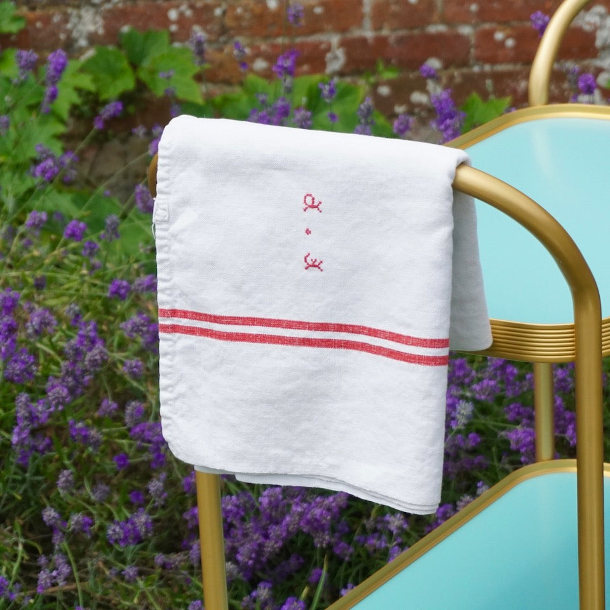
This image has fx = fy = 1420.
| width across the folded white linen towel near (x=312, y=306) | 0.28 meters. |
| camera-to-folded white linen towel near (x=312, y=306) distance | 1.21 meters. |
